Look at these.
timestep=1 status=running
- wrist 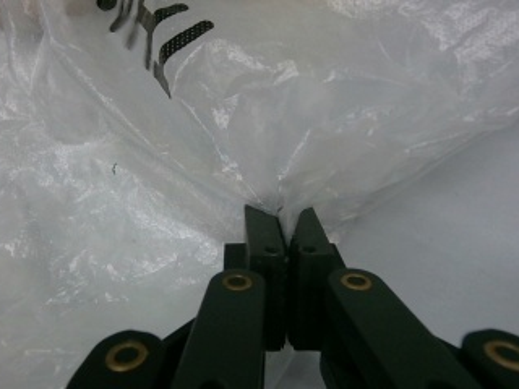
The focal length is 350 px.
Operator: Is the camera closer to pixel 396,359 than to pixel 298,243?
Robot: Yes
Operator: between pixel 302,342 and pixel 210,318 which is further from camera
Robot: Pixel 302,342
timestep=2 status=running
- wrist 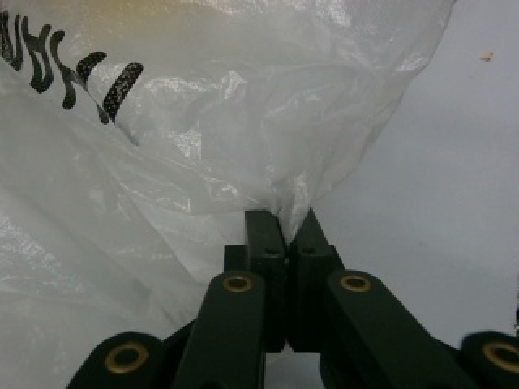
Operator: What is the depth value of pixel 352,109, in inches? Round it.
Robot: ~5 in
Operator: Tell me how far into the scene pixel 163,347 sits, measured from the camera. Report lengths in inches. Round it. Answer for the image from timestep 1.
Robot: ~2 in
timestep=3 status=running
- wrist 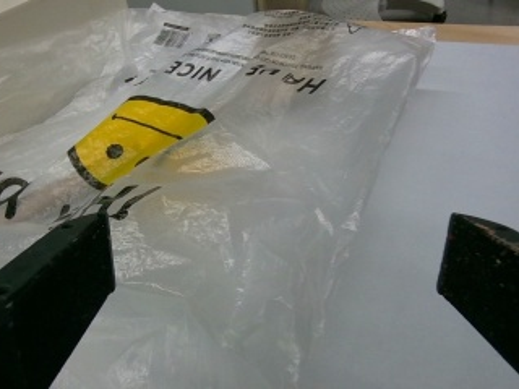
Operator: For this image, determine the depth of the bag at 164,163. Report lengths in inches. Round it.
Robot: ~8 in
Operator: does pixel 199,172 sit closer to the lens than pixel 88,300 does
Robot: No
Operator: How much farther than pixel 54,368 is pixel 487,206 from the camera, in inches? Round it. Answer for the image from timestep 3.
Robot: ~5 in
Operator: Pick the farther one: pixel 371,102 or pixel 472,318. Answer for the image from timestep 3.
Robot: Pixel 371,102
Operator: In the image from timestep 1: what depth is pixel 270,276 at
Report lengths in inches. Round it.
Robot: ~3 in
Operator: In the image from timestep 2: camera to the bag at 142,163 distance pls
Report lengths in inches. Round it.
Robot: ~5 in
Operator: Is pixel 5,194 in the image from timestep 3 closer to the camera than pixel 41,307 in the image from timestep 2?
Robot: No
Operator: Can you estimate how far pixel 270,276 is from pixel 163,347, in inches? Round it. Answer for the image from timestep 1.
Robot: ~1 in
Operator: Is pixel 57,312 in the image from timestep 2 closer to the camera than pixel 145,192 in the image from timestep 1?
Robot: Yes
